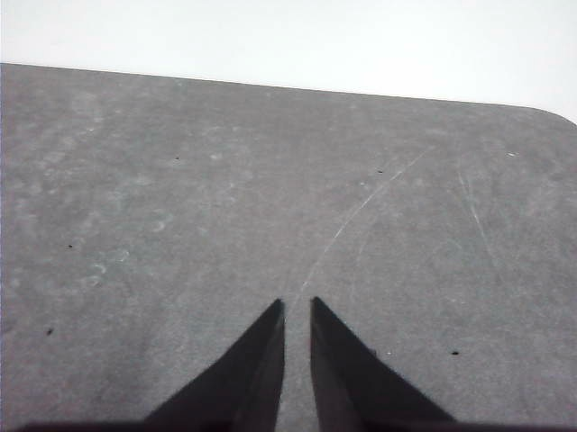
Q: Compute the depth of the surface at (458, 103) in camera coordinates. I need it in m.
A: Somewhere near 0.708 m.
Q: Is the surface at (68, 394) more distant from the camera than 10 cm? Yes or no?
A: Yes
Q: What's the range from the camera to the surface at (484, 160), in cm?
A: Roughly 51.6 cm from the viewpoint.
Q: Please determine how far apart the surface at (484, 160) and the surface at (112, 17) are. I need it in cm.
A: Around 57.1 cm, point to point.
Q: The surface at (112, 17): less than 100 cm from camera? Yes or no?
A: Yes
